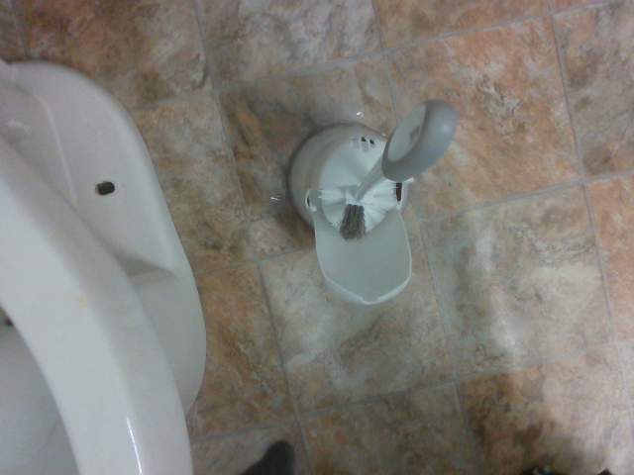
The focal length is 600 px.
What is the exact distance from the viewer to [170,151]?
683 millimetres

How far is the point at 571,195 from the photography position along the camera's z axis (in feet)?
2.303

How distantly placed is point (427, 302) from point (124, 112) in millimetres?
406

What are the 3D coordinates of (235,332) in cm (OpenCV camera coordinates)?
(-9.7, 11.6, 70.2)

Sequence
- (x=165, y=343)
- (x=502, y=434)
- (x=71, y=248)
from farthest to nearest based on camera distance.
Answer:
(x=502, y=434), (x=165, y=343), (x=71, y=248)

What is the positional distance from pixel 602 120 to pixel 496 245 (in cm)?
18.7

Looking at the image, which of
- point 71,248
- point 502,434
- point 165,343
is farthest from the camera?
point 502,434

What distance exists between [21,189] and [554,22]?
0.594 m

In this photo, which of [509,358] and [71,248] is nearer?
[71,248]

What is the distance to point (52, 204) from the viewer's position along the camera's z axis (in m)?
0.354

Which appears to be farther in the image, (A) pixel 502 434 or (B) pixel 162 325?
(A) pixel 502 434

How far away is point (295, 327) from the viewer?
704 mm

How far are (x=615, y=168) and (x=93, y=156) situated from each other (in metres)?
0.590

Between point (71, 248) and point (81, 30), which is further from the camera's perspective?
point (81, 30)

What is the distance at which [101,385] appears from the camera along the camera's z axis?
32.8 centimetres

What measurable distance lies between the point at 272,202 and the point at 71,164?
222 mm

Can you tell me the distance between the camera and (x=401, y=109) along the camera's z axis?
68.7cm

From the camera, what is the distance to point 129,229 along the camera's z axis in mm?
667

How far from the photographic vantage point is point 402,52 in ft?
2.239

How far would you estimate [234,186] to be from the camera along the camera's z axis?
689 millimetres

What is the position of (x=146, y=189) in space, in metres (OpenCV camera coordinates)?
(-0.190, -0.048, 0.666)

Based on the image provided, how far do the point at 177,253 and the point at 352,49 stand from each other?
303 millimetres

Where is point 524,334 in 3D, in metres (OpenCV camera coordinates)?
(0.243, 0.121, 0.713)
